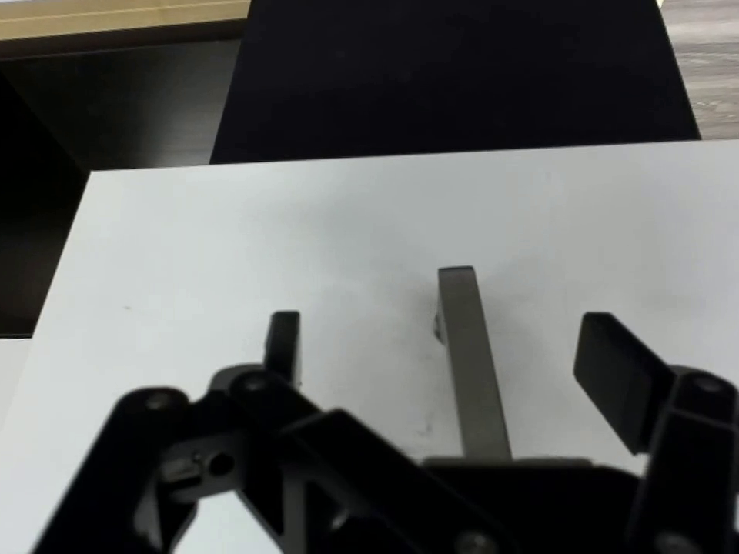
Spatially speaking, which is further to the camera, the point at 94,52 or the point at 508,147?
the point at 94,52

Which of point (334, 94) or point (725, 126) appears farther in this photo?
point (725, 126)

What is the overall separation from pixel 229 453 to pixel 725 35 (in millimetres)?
2049

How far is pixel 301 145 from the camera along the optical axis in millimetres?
381

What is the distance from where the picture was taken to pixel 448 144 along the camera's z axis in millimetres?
372

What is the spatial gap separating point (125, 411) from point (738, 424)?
115mm

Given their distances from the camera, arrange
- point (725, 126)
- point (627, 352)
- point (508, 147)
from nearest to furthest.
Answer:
point (627, 352) → point (508, 147) → point (725, 126)

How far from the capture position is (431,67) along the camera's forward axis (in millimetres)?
410

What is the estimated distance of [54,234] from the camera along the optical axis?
73.6 cm

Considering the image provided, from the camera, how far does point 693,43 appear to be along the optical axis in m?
1.727

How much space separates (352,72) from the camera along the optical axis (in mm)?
414

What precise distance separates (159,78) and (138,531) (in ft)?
2.229

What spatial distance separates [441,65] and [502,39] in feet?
0.168

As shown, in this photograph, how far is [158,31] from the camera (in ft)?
2.078

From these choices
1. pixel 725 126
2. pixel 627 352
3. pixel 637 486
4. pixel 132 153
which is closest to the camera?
pixel 637 486

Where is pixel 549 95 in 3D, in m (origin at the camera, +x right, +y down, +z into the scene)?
(0.120, -0.122, 0.387)

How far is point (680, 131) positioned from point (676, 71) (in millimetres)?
54

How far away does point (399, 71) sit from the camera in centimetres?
41.1

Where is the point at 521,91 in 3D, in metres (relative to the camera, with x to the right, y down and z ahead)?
(0.103, -0.127, 0.392)

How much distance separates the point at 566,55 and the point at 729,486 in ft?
1.249

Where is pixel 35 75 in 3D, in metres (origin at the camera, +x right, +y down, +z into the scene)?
(-0.400, -0.243, 0.656)

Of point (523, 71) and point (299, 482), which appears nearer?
point (299, 482)

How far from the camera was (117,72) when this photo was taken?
655 mm
